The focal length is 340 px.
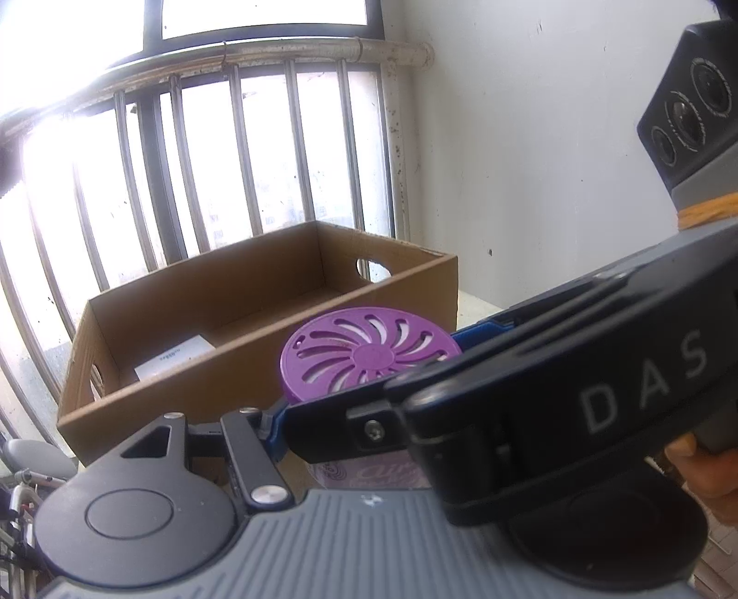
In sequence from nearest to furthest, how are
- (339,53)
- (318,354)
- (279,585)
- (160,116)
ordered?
(279,585) → (318,354) → (160,116) → (339,53)

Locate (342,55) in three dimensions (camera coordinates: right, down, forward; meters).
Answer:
(-0.073, -0.597, 0.633)

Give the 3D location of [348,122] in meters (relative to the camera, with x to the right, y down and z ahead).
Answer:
(-0.057, -0.440, 0.710)

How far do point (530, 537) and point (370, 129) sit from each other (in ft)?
2.82

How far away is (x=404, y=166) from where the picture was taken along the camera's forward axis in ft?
2.79

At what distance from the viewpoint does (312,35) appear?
57.2cm

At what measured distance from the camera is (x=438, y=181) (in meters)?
0.91

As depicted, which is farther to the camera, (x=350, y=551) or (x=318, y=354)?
(x=318, y=354)

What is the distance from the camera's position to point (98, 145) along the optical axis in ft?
1.52

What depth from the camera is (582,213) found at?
635 mm

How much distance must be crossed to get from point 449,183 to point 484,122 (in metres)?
0.21

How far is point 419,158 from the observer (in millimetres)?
861

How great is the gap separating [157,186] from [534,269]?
2.913ft

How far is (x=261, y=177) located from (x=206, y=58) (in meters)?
0.31

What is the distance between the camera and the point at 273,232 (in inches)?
18.88

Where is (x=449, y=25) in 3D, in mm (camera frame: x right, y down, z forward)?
(207, -786, 680)

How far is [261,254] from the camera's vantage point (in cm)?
47.6

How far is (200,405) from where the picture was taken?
18.2cm

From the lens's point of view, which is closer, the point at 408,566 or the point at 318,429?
the point at 408,566

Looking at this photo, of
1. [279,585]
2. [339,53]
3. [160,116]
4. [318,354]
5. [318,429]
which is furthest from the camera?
[339,53]

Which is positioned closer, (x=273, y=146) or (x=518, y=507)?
(x=518, y=507)

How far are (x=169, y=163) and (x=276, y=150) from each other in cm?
23.5
